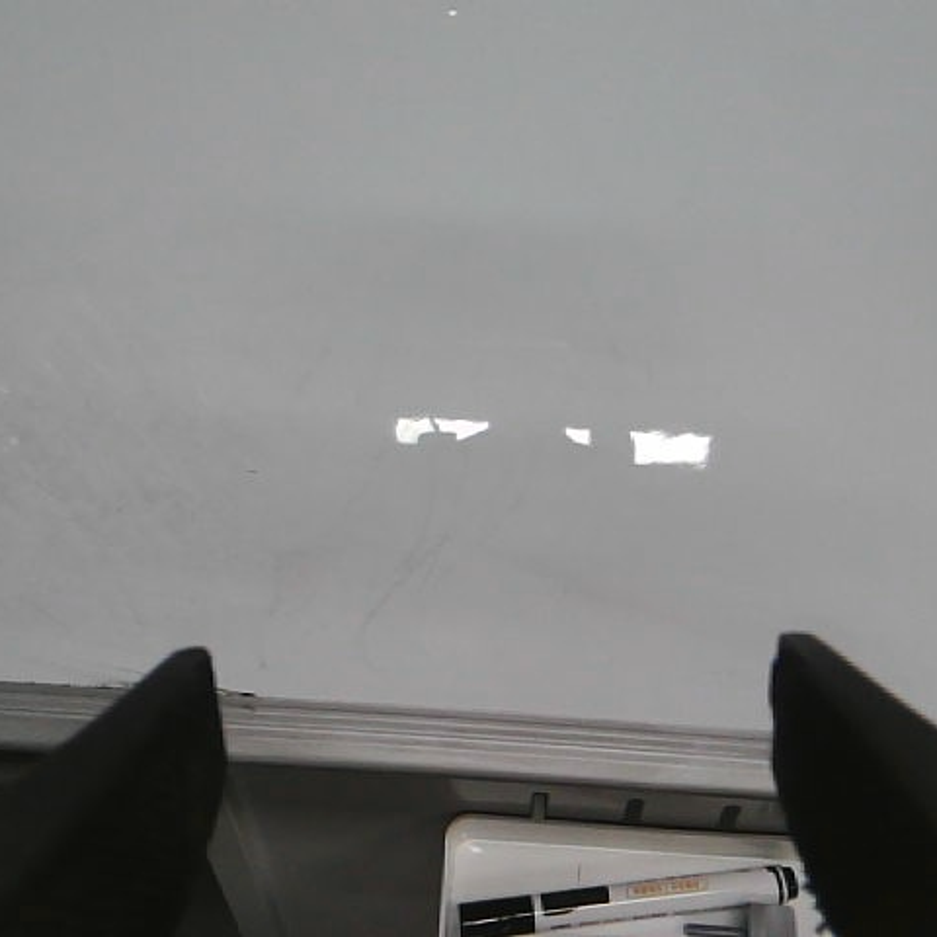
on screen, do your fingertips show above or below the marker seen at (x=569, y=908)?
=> above
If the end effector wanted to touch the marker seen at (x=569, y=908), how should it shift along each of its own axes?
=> 3.3 cm to the right, 24.8 cm down, 20.7 cm forward
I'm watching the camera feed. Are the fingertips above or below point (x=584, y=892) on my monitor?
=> above
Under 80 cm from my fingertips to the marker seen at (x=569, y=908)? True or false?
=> true
